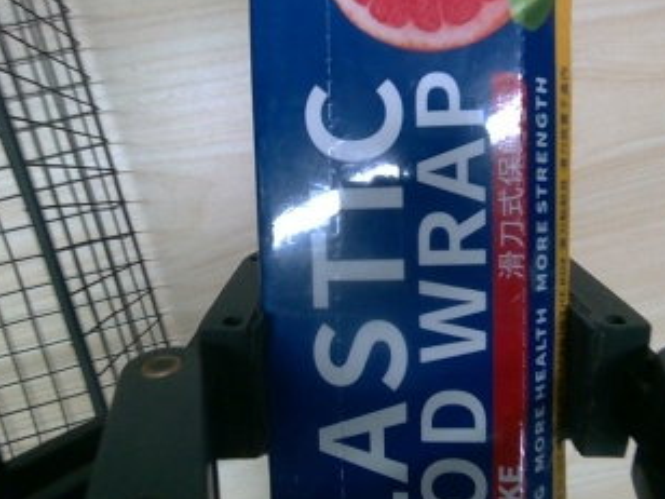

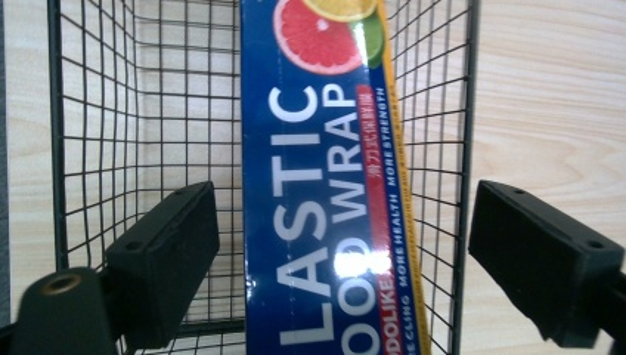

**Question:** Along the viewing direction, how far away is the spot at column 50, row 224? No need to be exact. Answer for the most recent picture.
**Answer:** 171 millimeters.

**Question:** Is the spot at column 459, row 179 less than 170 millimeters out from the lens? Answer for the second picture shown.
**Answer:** No.

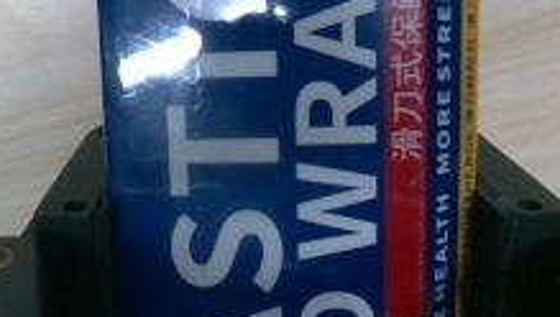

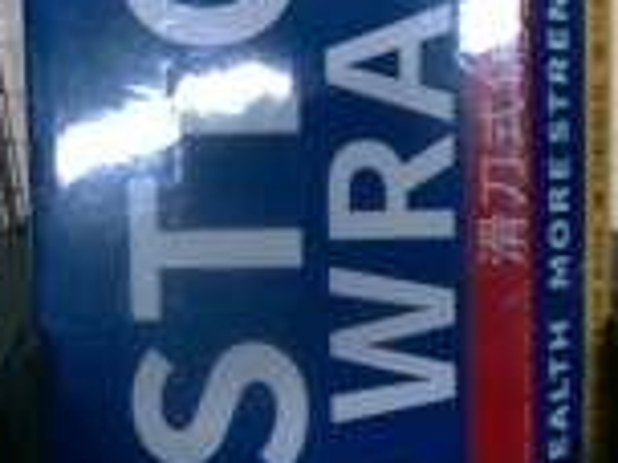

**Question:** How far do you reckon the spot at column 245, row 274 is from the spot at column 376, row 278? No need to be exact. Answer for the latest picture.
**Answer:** 10 millimeters.

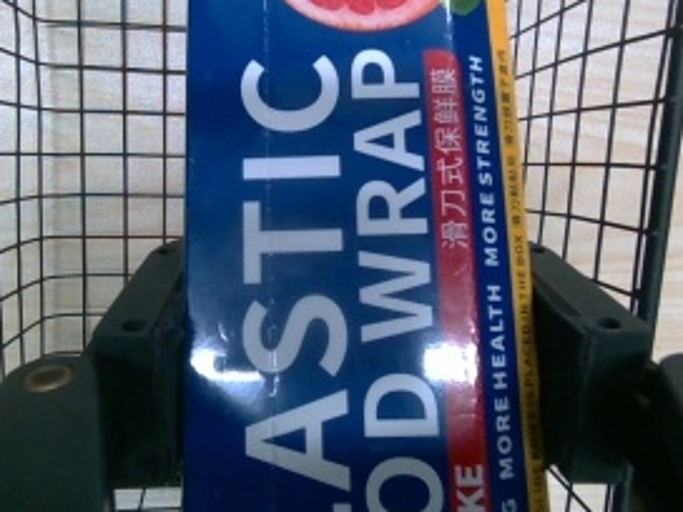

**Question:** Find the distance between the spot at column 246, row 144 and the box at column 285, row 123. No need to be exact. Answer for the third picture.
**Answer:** 5 millimeters.

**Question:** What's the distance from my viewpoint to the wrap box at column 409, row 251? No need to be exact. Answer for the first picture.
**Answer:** 64 millimeters.

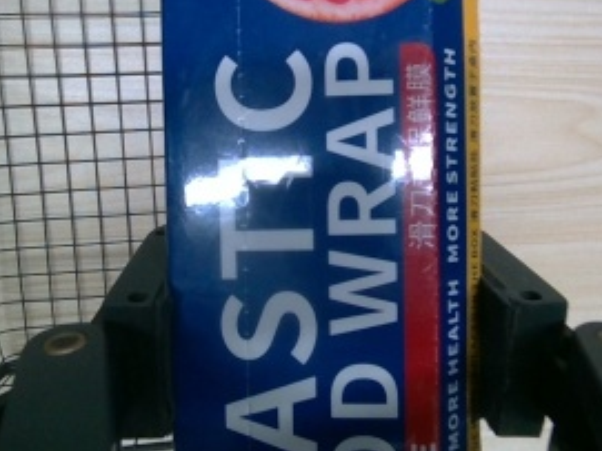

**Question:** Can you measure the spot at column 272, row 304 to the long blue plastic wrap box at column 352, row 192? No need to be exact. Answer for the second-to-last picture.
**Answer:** 17 millimeters.

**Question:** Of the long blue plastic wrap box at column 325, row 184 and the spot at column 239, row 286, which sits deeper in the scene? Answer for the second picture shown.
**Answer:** The spot at column 239, row 286.

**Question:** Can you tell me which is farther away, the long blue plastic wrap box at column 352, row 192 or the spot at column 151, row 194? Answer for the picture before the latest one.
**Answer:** The spot at column 151, row 194.

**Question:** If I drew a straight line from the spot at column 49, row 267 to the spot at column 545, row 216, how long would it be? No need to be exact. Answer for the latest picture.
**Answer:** 252 millimeters.

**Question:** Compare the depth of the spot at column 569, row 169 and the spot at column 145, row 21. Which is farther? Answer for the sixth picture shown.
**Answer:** The spot at column 569, row 169.

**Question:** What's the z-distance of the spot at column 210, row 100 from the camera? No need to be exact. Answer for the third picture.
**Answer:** 63 millimeters.

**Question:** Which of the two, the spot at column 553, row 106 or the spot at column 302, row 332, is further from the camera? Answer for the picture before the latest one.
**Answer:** The spot at column 553, row 106.

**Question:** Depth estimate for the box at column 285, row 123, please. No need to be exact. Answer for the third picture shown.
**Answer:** 64 millimeters.

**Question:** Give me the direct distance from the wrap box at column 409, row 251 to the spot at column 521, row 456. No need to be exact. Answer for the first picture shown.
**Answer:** 35 millimeters.

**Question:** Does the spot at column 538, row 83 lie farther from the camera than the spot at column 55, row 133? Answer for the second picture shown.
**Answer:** Yes.

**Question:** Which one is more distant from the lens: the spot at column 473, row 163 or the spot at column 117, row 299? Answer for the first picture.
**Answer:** The spot at column 117, row 299.

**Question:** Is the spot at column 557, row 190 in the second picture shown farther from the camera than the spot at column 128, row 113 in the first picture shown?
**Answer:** Yes.

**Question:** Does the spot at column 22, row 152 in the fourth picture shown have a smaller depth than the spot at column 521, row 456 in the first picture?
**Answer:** No.

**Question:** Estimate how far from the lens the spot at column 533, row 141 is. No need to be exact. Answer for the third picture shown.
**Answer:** 161 millimeters.

